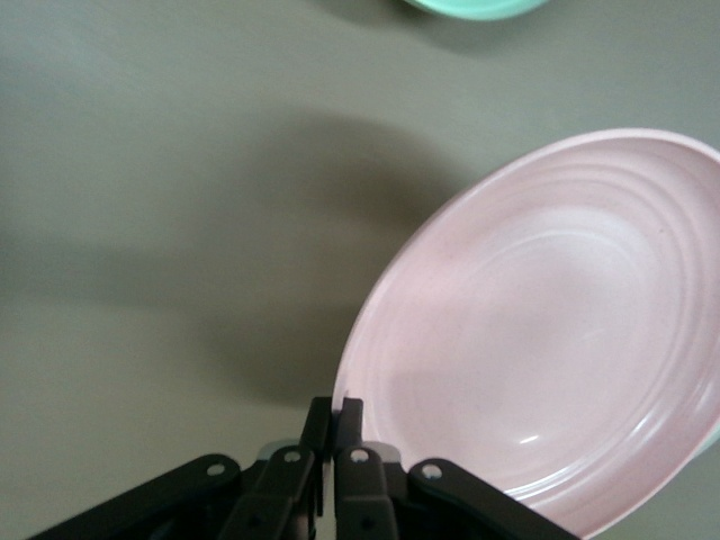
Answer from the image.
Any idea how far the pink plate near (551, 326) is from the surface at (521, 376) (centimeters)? 2.7 centimetres
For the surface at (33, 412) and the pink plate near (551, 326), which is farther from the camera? the surface at (33, 412)
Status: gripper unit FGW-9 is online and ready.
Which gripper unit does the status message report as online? The status message reports that gripper unit FGW-9 is online.
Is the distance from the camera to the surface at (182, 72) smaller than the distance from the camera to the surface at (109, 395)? yes
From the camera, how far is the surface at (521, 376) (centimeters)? 20.0 centimetres
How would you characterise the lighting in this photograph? The lighting is rather dim, with soft shadows cast on the surface.
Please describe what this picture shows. A black gripper holds a pale pink plate by its rim above a plain greyish surface, with part of a mint-green object visible at the top edge.
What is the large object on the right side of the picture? It is a pale pink plate.
